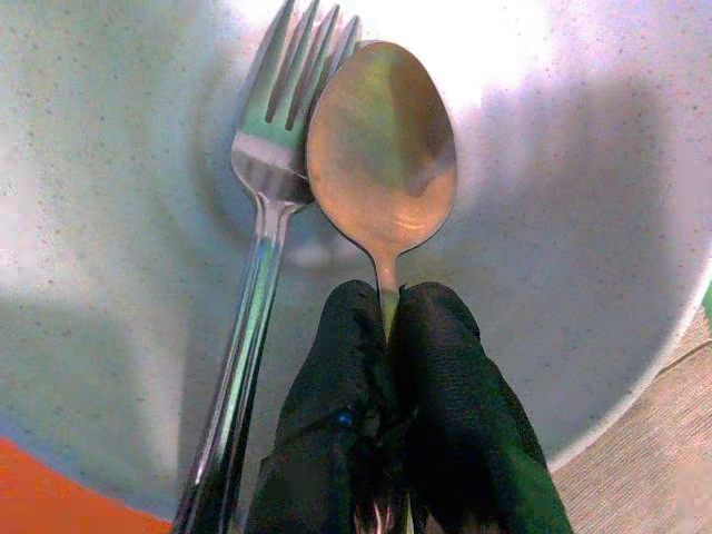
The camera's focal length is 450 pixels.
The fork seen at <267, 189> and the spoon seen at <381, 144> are 2.9 cm apart.
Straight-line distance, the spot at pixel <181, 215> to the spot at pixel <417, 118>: 6.1 cm.
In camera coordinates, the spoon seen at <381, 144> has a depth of 10.7 cm.
